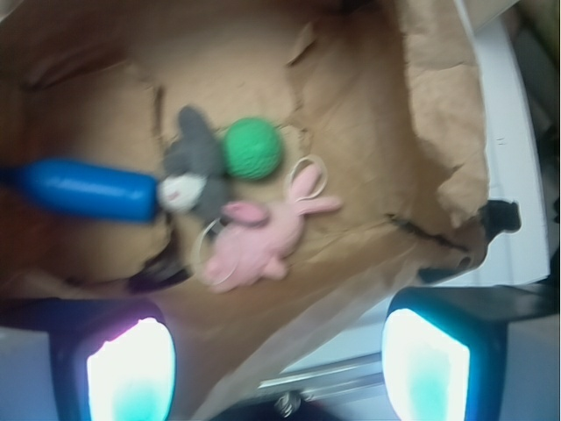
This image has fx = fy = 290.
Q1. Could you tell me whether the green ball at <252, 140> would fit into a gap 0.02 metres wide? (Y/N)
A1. N

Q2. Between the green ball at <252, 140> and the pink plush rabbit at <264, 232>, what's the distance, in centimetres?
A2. Approximately 6.0 centimetres.

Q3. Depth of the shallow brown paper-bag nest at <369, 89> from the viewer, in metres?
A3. Somewhere near 0.214 metres.

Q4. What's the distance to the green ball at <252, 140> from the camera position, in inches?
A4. Roughly 7.3 inches.

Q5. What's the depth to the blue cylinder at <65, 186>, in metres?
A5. 0.172 metres or so.

